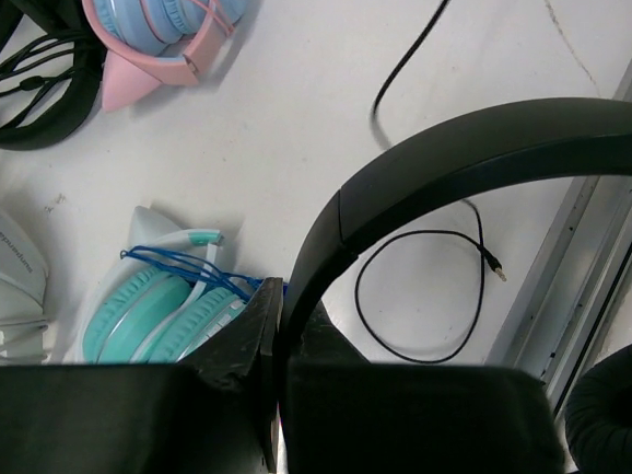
Q: Report the depth value at the headband near column 451, row 161. In centimetres, please.
A: 7.5 centimetres.
Q: Tell me the distance between the plug near column 496, row 272 and the headband near column 451, row 161. In centimetres, please.
A: 27.9 centimetres.
Q: What is the distance between the camera and the plug near column 496, row 272 (centimetres)?
A: 32.6 centimetres.
Q: How far from the camera would you say point column 398, row 340 is (centimetres)?
A: 32.9 centimetres.
Q: From this vantage point, how far off is point column 120, row 54 (centimetres)?
A: 32.4 centimetres.
Q: Less than 60 centimetres between the lens and point column 312, row 0? Answer yes or no.
A: Yes.
Q: What's the as-the-crow-flies distance from point column 312, row 0 to point column 550, row 305 (centimetres)?
A: 31.6 centimetres.
Q: From this vantage point, how far off is point column 237, row 237 (centimetres)?
A: 35.5 centimetres.
